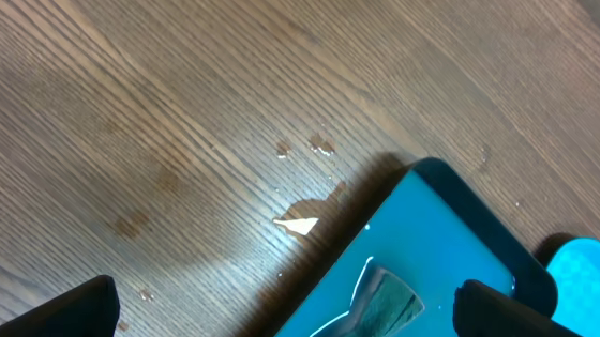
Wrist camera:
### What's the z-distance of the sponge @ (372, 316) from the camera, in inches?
The sponge @ (372, 316) sits about 10.8 in away.

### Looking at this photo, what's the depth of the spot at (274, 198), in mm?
The camera is 283 mm from the spot at (274, 198).

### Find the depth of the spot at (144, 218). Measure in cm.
Depth: 25.5 cm.

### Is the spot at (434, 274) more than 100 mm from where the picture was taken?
Yes

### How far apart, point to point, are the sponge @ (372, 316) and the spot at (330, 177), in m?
It's about 0.116 m.

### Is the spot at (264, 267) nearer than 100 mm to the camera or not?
No

